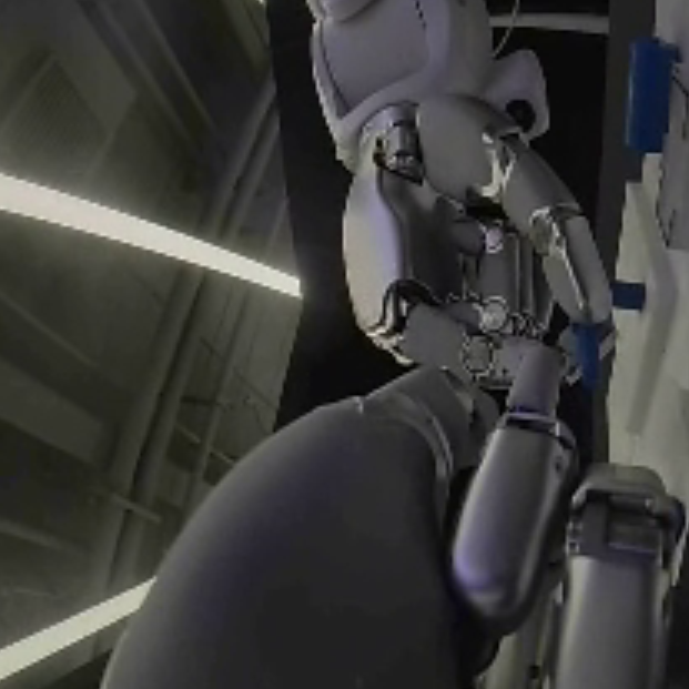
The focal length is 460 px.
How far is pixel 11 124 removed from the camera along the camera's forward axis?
1829 millimetres

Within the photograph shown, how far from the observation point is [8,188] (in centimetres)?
126.0

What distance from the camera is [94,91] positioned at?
2.238m

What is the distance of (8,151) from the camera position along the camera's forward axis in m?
1.850

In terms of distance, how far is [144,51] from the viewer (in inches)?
96.20
